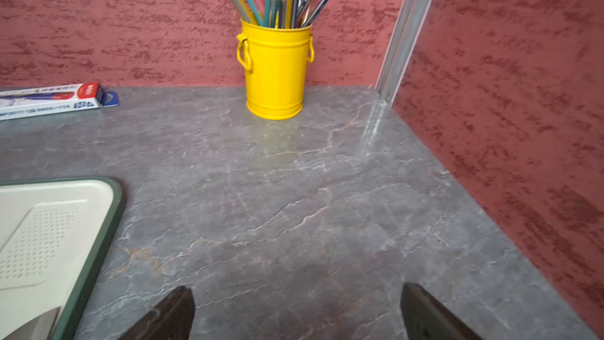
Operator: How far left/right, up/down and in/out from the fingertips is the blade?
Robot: Left: 17.1 centimetres; down: 6.6 centimetres; forward: 2.1 centimetres.
